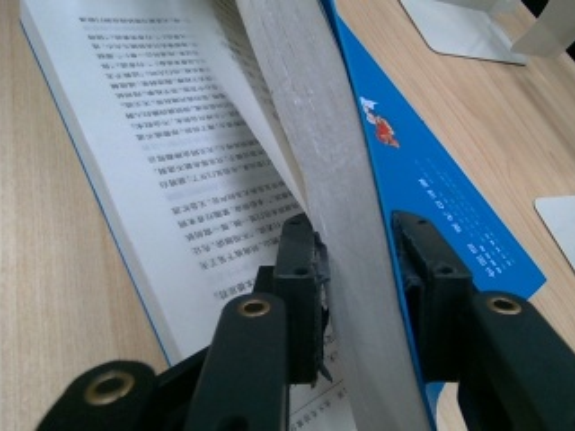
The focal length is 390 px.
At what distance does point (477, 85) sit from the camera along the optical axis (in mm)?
327

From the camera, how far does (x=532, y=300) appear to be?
0.21 meters

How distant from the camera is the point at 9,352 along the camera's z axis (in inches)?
5.23

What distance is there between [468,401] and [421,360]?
0.44 inches

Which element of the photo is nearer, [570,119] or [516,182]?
[516,182]

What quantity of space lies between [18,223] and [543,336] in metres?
0.17

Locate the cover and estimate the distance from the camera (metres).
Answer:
(439, 196), 0.183 metres

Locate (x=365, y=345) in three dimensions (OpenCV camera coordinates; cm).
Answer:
(1.7, 2.9, 8.4)

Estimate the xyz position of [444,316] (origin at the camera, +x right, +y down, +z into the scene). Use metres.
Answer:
(0.031, 0.020, 0.075)

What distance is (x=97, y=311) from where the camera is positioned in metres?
0.15

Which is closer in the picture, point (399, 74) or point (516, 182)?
point (516, 182)

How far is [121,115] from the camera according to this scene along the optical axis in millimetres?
177

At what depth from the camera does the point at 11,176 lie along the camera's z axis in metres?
0.16

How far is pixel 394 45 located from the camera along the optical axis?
0.32 metres

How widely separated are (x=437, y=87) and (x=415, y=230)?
25.2cm

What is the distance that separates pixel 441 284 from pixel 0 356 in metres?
0.14

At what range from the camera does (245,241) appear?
167mm
